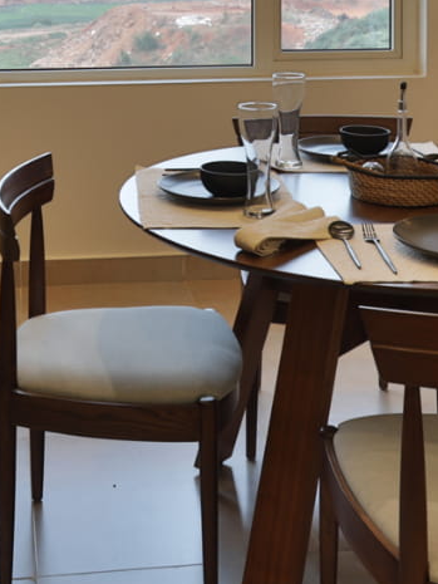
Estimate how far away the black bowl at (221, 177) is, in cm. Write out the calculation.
Opposite edges: (200, 179), (248, 179)
Real size ≈ 9.4 cm
Apparent size = 248 - 200 = 48 px
Focal length ≈ 1280 px
Depth = focal length * real size / apparent size = 1280 * 9.4 / 48 = 250.7 cm
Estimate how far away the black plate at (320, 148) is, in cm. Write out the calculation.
Opposite edges: (299, 148), (345, 148)
Real size ≈ 11.3 cm
Apparent size = 345 - 299 = 46 px
Depth = focal length * real size / apparent size = 1280 * 11.3 / 46 = 314.4 cm
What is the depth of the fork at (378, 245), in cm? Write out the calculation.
Opposite edges: (366, 223), (394, 275)
Real size ≈ 10.4 cm
Apparent size = sqrt((394 - 366)^2 + (275 - 223)^2) = 59 px
Depth = focal length * real size / apparent size = 1280 * 10.4 / 59 = 225.6 cm
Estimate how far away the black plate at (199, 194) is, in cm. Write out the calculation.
Opposite edges: (157, 180), (276, 194)
Real size ≈ 24.3 cm
Apparent size = sqrt((276 - 157)^2 + (194 - 180)^2) = 120 px
Depth = focal length * real size / apparent size = 1280 * 24.3 / 120 = 259.2 cm
